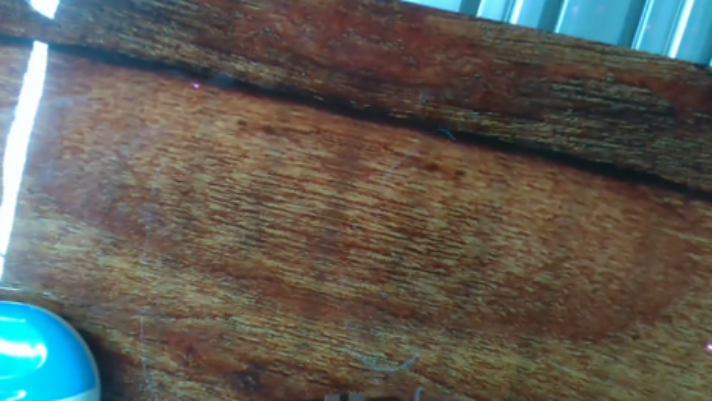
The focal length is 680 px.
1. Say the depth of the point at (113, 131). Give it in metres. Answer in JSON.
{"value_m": 0.373}
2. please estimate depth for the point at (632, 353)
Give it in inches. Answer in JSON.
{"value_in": 14.1}
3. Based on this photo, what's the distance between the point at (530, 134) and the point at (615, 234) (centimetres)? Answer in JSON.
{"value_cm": 6.8}
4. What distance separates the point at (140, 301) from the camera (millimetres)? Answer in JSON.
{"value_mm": 382}
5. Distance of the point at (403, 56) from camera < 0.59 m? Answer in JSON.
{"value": true}
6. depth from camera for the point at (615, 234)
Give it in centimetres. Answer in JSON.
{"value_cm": 35.3}
